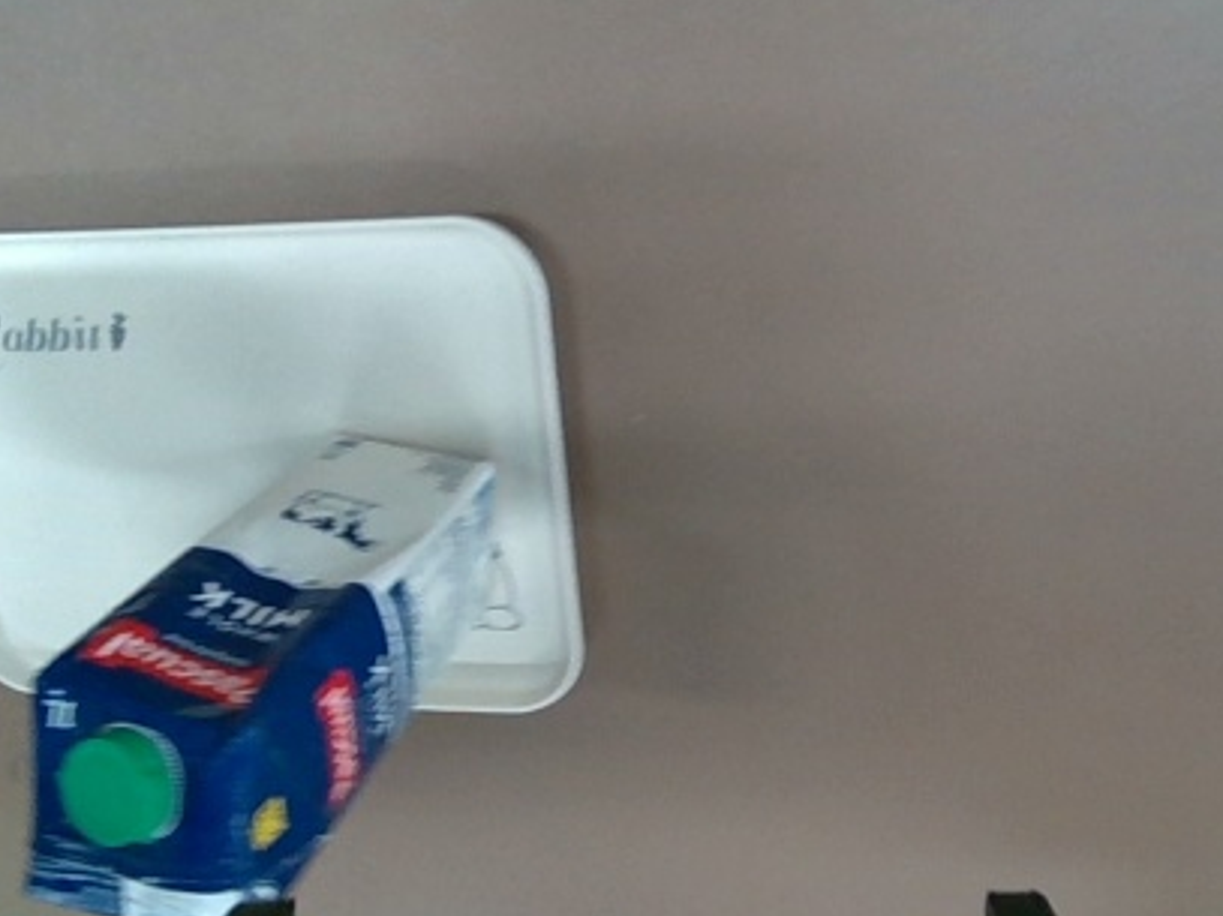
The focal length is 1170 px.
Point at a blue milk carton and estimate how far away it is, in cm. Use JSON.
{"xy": [208, 728], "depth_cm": 32.1}
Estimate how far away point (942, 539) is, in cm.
47.4
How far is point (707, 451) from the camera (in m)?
0.476
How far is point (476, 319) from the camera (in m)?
0.466
